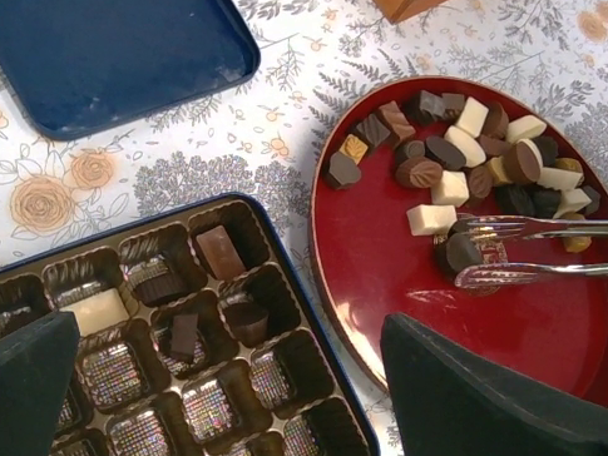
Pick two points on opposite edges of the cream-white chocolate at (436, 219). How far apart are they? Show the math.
Actual size ≈ 3.9 cm
Opposite edges: (408, 219), (456, 219)
Size in the image = 456 - 408 = 48 px
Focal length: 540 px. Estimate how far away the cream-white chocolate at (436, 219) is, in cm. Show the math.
Distance = focal length * actual size / size in the image = 540 * 3.9 / 48 = 43.9 cm
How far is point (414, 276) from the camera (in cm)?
40.9
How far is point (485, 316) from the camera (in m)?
0.417
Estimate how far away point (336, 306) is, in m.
0.381
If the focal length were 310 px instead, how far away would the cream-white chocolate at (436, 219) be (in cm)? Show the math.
Distance = focal length * actual size / size in the image = 310 * 3.9 / 48 = 25.2 cm
